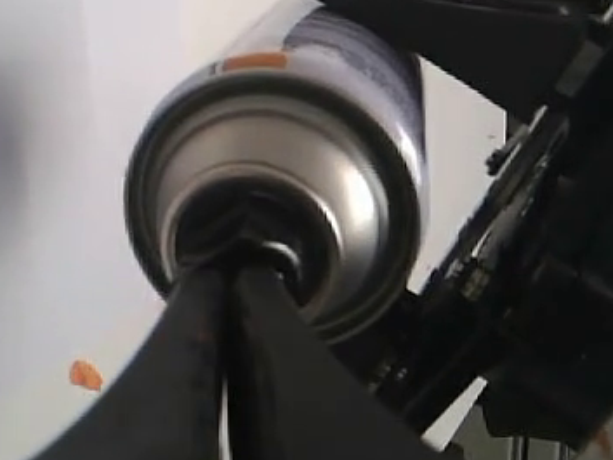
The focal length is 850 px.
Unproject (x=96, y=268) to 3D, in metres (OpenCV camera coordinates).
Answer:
(-0.083, 0.015, 0.333)

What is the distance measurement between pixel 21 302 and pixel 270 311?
22.1cm

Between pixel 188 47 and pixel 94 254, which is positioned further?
pixel 188 47

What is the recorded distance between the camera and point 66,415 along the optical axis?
1.080 feet

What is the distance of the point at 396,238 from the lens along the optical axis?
0.151 meters

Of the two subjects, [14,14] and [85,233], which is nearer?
[14,14]

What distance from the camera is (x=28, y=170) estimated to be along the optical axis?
29.4cm

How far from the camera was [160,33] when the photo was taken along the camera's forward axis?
0.345 meters

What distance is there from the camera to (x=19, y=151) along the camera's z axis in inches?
11.40

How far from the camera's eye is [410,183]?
148mm

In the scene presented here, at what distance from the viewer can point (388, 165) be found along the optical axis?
0.146 m

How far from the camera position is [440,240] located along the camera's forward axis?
67.2cm

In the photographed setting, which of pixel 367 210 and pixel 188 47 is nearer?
pixel 367 210

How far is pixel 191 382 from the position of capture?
0.284ft

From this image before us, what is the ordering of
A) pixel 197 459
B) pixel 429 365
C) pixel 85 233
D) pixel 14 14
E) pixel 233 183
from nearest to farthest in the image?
pixel 197 459
pixel 233 183
pixel 429 365
pixel 14 14
pixel 85 233

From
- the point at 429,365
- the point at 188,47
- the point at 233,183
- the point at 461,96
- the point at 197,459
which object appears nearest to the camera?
the point at 197,459

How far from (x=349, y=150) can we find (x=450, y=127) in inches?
20.90

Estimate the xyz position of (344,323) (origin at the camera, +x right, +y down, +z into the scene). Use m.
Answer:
(0.006, 0.016, 0.153)

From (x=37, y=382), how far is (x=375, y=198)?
209 millimetres

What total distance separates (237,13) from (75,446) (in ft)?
1.112

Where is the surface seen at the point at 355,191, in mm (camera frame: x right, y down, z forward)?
(8, -6, 144)

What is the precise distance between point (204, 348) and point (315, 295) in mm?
49

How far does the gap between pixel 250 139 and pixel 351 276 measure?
0.095ft
